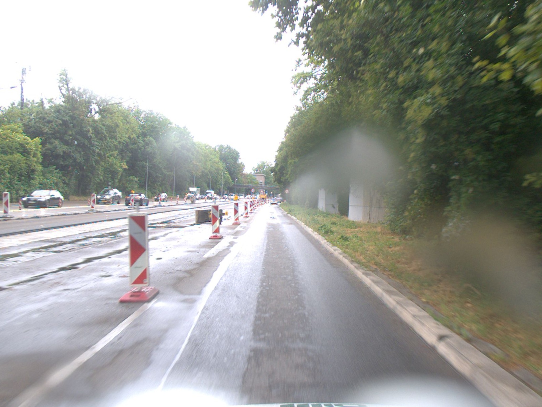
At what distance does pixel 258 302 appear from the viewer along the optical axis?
26.8 feet

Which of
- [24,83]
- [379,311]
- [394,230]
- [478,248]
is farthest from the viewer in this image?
[24,83]

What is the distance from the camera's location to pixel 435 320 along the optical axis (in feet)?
20.8

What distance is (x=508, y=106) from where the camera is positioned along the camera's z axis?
25.7ft

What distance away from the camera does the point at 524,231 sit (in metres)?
8.32

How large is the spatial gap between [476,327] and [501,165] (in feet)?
10.1

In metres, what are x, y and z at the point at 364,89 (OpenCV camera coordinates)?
(1.82, -2.13, 10.60)

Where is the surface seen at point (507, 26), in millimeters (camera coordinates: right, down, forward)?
(2020, -1442, 4585)

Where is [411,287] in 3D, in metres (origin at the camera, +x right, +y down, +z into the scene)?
(2.28, 1.30, 8.78)

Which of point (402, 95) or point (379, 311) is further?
point (402, 95)

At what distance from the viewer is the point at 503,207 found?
8.38 meters

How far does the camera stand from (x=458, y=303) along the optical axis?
7.35 metres

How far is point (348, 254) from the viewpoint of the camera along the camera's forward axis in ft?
45.5

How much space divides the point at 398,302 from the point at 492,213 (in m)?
2.02

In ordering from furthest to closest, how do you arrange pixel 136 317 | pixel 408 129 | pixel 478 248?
pixel 408 129, pixel 478 248, pixel 136 317

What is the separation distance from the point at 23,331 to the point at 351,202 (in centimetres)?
3385

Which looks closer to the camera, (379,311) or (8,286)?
(379,311)

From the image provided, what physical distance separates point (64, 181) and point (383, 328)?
205 feet

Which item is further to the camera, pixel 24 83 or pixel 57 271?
pixel 24 83

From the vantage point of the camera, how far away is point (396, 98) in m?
8.71

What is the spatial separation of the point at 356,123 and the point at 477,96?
4.20m

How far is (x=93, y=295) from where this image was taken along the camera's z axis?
28.2 feet

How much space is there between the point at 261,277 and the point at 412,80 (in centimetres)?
454
